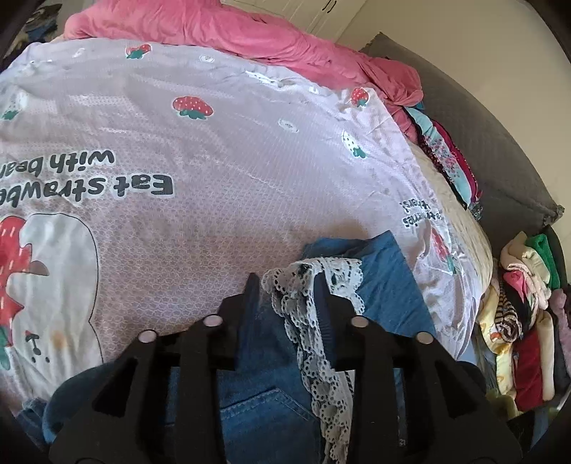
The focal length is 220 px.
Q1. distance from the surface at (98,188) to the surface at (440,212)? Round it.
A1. Estimated: 65cm.

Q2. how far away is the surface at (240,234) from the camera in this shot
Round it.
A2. About 18cm.

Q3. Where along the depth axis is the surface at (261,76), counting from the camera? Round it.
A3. I'd say 42cm.

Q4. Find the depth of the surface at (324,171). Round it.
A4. It's 29cm away.

